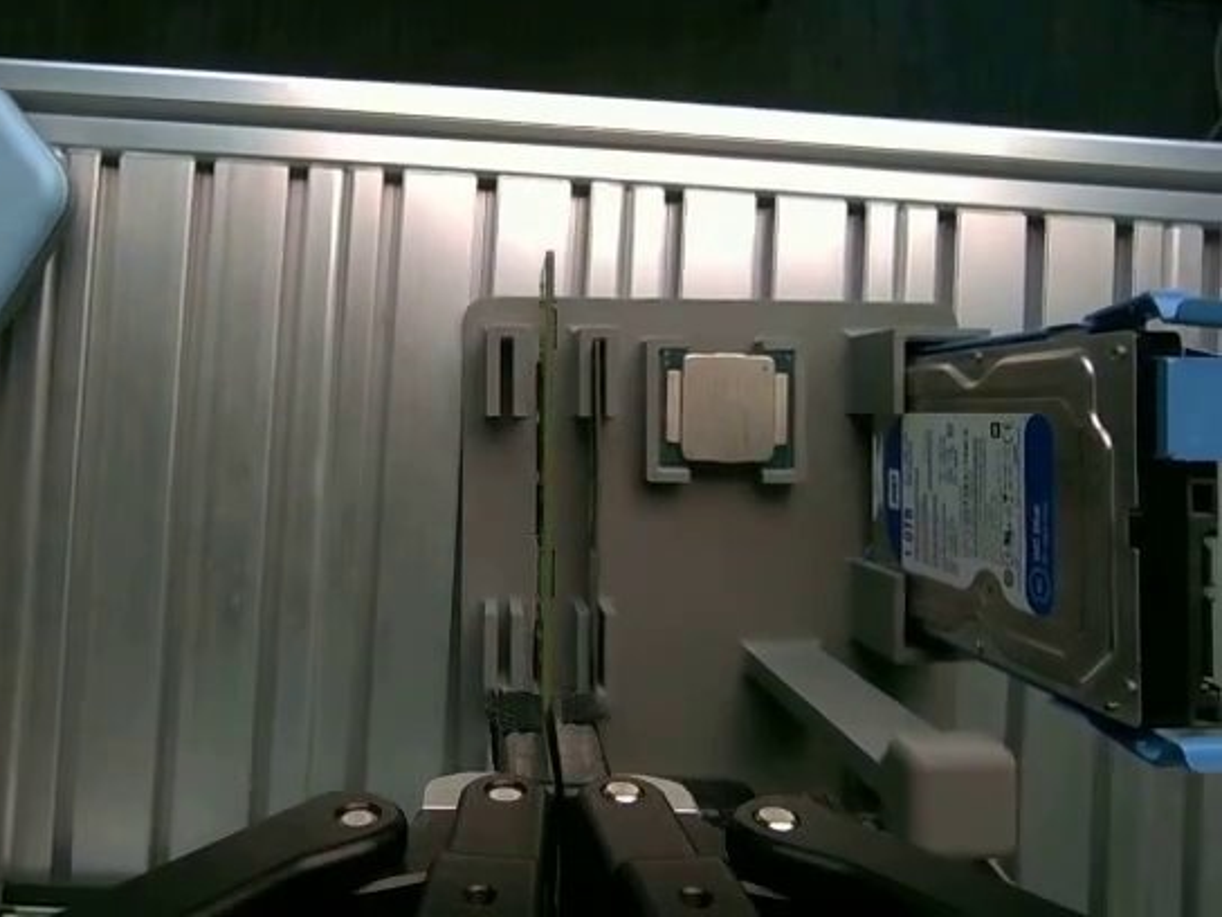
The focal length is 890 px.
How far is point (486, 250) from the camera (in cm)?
37.8
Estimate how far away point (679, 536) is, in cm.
36.4
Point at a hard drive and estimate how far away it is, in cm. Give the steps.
Position in the image: (1050, 540)
Opposite edges: (1045, 333), (1045, 688)
Span in the image = 688 - 333 = 355 px
True span ≈ 10.3 cm
Depth = focal length * true span / span in the image = 890 * 10.3 / 355 = 25.8 cm
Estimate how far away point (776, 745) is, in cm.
36.3
